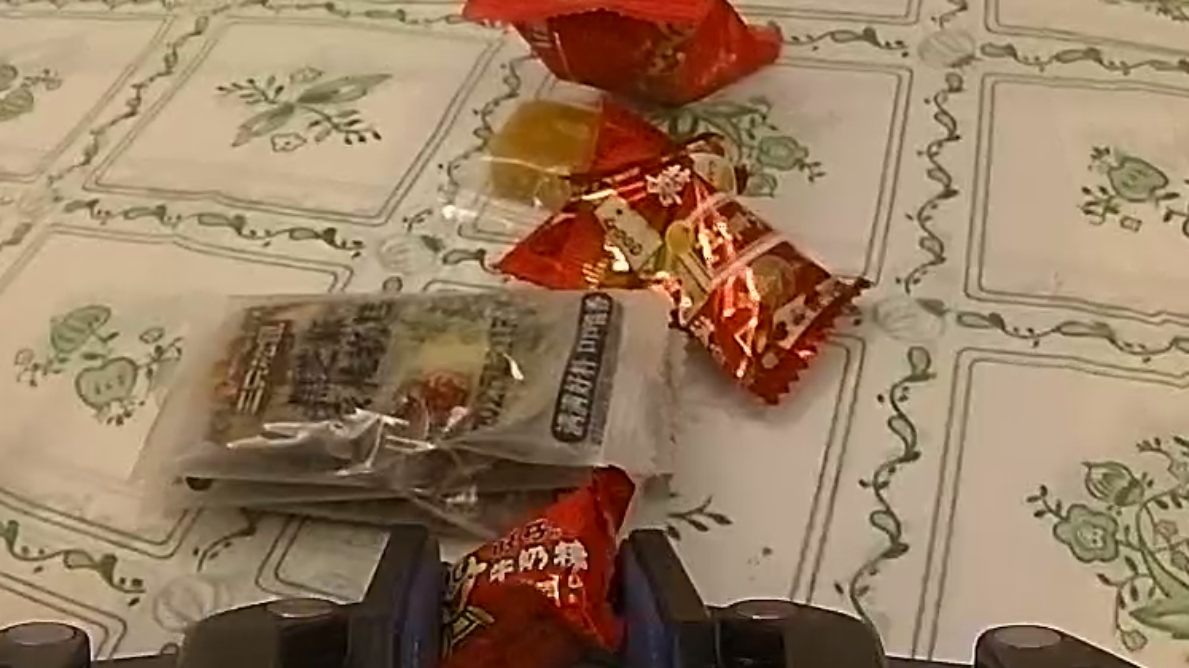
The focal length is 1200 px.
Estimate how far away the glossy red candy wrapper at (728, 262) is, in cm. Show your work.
Physical size ≈ 5.0 cm
Edge pixels: (583, 191), (838, 317)
Size in pixels = sqrt((838 - 583)^2 + (317 - 191)^2) = 284 px
Distance = focal length * physical size / size in pixels = 1200 * 5.0 / 284 = 21.1 cm
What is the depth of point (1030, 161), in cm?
23.4
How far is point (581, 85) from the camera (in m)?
0.277
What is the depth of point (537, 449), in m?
0.173
